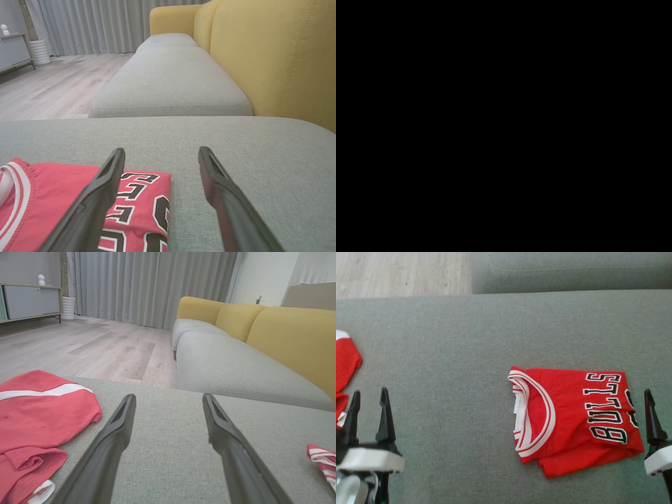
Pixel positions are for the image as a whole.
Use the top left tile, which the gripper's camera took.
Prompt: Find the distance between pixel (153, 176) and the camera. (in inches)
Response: 9.0 in

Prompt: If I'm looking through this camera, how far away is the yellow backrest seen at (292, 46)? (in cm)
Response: 48.0 cm

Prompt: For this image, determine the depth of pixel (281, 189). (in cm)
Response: 24.0 cm

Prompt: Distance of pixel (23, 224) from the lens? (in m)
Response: 0.166 m

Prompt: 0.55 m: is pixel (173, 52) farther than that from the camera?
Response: Yes

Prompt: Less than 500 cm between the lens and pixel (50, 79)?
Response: Yes

